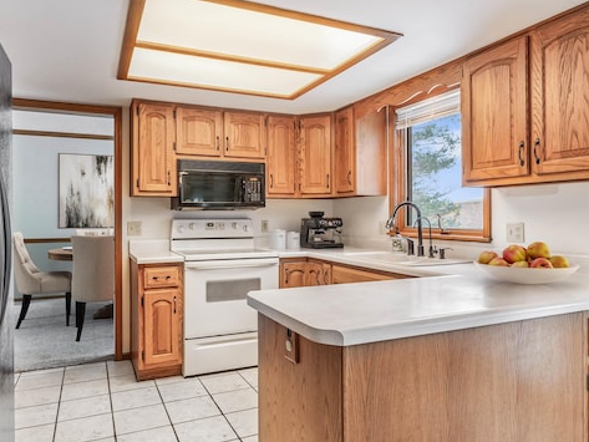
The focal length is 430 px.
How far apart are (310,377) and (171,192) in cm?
258

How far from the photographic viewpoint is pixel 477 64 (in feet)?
8.02

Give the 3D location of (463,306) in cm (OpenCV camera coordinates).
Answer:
(54, 27, 139)

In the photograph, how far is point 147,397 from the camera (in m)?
2.86

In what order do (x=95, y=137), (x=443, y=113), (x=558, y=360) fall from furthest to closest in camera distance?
(x=95, y=137)
(x=443, y=113)
(x=558, y=360)

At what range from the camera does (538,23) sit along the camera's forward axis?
82.2 inches

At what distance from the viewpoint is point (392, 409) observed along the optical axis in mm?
1190

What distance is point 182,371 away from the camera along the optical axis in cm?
326

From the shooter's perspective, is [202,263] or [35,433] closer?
[35,433]

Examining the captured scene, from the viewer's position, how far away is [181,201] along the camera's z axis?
11.5ft

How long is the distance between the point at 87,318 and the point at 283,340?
439cm

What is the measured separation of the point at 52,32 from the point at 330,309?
6.51ft

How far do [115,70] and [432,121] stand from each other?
228 centimetres

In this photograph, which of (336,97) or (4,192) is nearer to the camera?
(4,192)

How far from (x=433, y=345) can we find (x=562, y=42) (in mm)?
1628

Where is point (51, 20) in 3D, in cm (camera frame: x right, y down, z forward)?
(-116, -96, 200)

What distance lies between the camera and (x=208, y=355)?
3.26m

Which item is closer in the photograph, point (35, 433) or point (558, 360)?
point (558, 360)

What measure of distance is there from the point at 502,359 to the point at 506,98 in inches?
57.6

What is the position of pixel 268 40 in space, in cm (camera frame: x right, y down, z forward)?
(-14, -97, 230)

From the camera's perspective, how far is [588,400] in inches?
62.0

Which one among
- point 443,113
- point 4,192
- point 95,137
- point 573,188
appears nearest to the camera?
point 4,192

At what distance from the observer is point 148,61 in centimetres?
258
